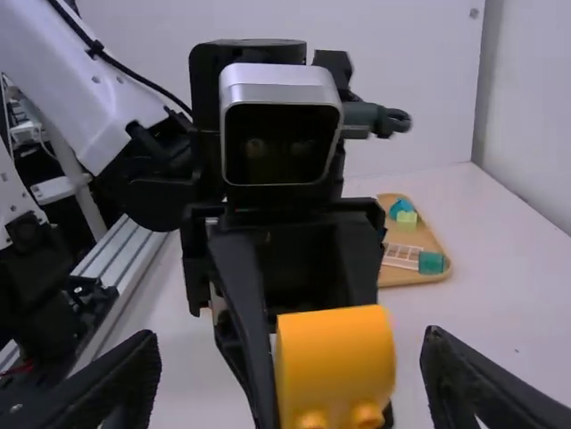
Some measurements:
The spot at pixel (61, 347) and the spot at pixel (135, 349): which of them is farther from the lens?
[A] the spot at pixel (135, 349)
[B] the spot at pixel (61, 347)
[B]
Could you figure out which of the spot at pixel (134, 256) and the spot at pixel (376, 194) is farther away?
[A] the spot at pixel (376, 194)
[B] the spot at pixel (134, 256)
[A]
For the log: distance between the spot at pixel (134, 256) and the spot at pixel (268, 163)?
[A] 542 mm
[B] 187 mm
[C] 319 mm
[A]
What's the distance from my viewpoint to the spot at pixel (268, 163)?
[A] 64 mm
[B] 137 mm
[B]
